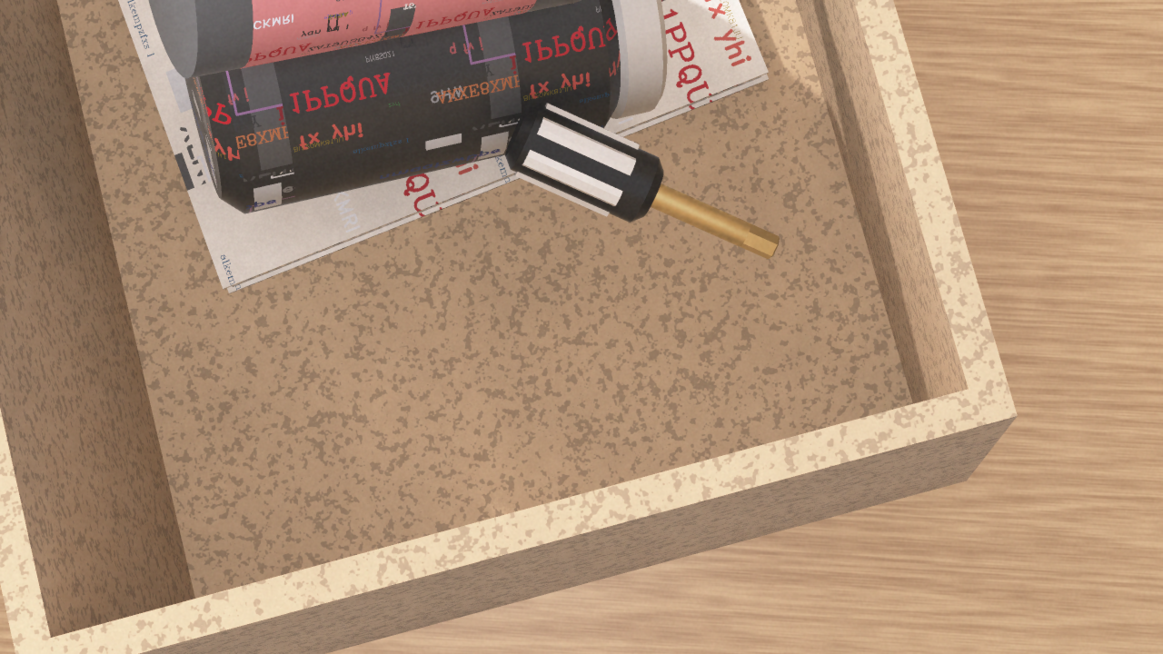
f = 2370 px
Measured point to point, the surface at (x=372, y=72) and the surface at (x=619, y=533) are 16.0 centimetres apart.
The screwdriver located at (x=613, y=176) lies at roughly 69.7 centimetres from the camera.
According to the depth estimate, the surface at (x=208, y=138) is 70.8 centimetres from the camera.
